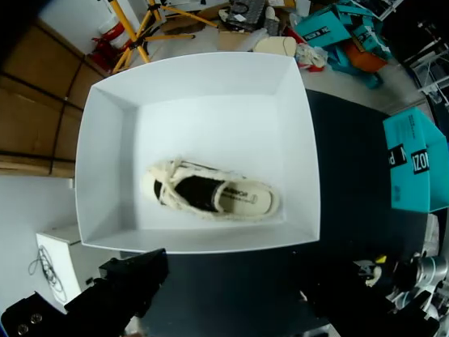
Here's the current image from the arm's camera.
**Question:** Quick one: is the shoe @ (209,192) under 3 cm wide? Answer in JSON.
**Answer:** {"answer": false}

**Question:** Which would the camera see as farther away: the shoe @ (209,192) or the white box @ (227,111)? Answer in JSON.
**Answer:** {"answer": "white box"}

